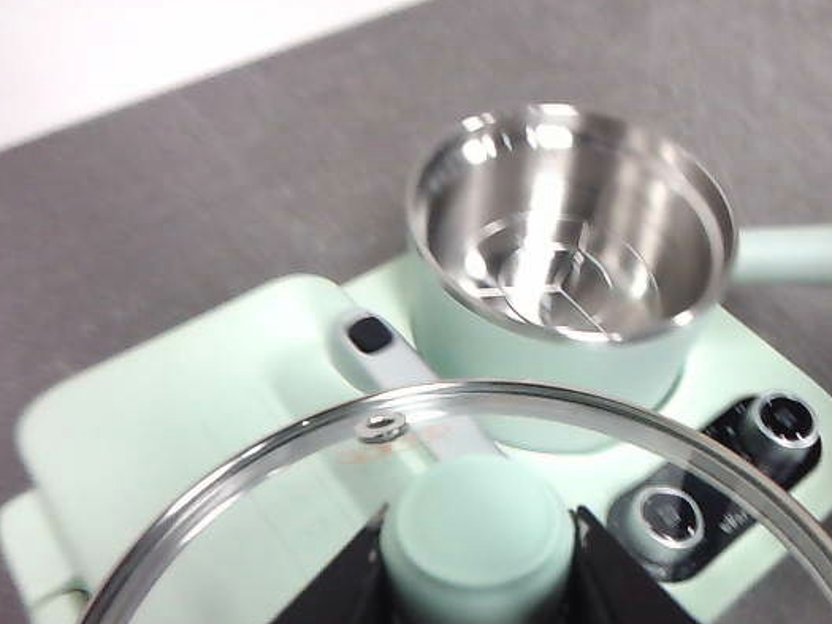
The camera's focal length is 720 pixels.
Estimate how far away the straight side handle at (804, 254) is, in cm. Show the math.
Real size ≈ 3.1 cm
Opposite edges: (804, 225), (805, 284)
Size in pixels = sqrt((805 - 804)^2 + (284 - 225)^2) = 59 px
Depth = focal length * real size / size in pixels = 720 * 3.1 / 59 = 37.8 cm
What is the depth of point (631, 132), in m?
0.377
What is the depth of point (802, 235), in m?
0.375
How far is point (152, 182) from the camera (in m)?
0.544
